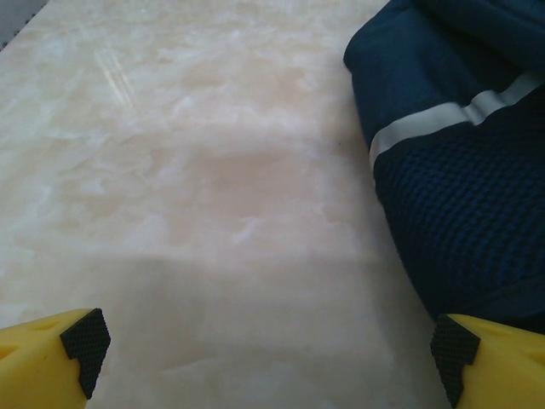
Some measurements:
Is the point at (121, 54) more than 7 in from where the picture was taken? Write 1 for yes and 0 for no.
1
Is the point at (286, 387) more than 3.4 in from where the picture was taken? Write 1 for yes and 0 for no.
1
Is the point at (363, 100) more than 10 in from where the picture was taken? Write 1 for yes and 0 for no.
0
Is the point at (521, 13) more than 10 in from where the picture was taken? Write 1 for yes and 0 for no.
0
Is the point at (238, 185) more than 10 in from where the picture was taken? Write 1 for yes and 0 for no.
0
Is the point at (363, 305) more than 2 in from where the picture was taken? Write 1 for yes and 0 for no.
1
